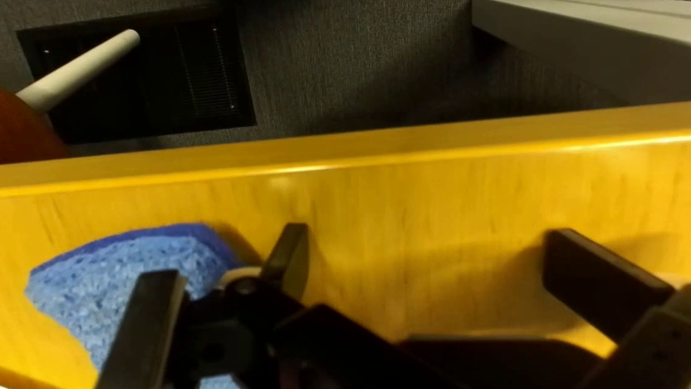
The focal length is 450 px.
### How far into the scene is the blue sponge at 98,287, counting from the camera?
It's about 149 millimetres away.

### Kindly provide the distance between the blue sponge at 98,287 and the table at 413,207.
It comes to 107 millimetres.

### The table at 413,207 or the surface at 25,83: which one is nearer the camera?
Going with the table at 413,207.

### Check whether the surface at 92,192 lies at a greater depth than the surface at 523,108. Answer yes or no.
No.

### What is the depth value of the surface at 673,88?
Its depth is about 247 millimetres.

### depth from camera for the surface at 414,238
Estimated at 153 millimetres.

